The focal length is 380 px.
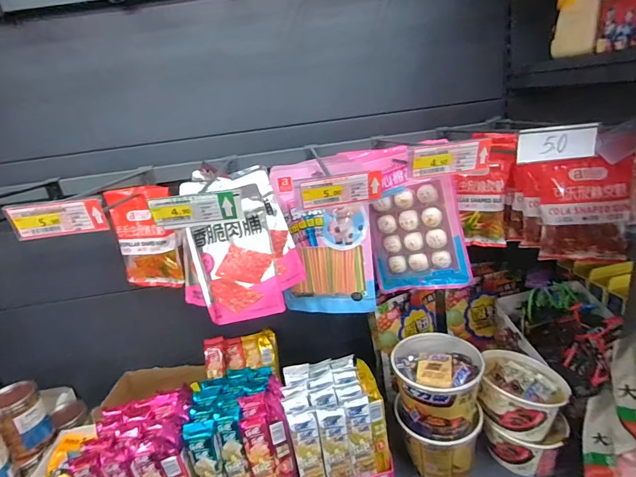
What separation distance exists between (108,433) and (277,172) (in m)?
0.52

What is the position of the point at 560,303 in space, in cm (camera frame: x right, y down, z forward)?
(50.2, 13.5, 79.2)

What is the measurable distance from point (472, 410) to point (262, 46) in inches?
31.41

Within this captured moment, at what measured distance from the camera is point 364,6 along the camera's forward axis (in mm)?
733

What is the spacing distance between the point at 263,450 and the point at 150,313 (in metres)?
0.51

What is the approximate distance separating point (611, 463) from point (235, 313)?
615 millimetres

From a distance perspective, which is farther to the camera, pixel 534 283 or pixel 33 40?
pixel 534 283

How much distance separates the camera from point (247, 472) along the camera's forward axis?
0.62m

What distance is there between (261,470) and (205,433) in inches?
4.46

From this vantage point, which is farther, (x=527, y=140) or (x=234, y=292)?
(x=234, y=292)

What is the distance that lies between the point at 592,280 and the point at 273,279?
0.70 metres

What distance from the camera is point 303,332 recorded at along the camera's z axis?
2.912 feet

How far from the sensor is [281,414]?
0.61 m

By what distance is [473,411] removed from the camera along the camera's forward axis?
673mm

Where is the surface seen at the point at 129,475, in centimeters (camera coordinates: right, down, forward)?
(-28.2, 35.4, 57.2)

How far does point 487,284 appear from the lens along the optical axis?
0.86 metres

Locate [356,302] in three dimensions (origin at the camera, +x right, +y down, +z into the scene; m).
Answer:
(0.070, 0.115, 0.691)

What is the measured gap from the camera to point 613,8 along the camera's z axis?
567 millimetres

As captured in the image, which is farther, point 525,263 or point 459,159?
point 525,263

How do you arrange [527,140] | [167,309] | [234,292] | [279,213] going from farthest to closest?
[167,309] → [279,213] → [234,292] → [527,140]

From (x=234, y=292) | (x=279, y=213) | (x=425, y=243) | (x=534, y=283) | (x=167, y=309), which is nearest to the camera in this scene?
(x=234, y=292)

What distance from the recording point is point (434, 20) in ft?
2.47

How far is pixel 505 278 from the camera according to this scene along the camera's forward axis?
87.4 cm
